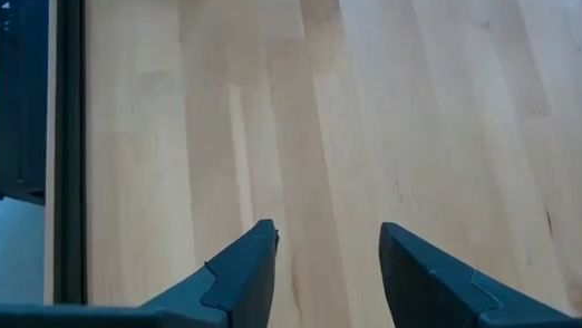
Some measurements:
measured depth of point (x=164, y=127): 38.9 centimeters.
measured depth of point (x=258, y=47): 42.6 centimeters.
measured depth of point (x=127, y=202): 36.3 centimeters.
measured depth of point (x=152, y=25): 42.5 centimeters.
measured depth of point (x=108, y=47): 41.2 centimeters.
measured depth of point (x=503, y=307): 5.8 centimeters.
